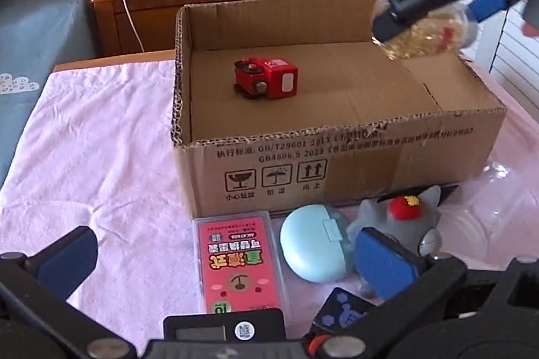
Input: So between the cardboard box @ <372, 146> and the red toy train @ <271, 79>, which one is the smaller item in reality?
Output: red toy train
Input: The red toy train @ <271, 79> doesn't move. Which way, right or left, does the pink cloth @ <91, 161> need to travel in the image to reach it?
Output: right
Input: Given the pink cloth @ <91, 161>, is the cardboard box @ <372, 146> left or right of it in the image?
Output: right
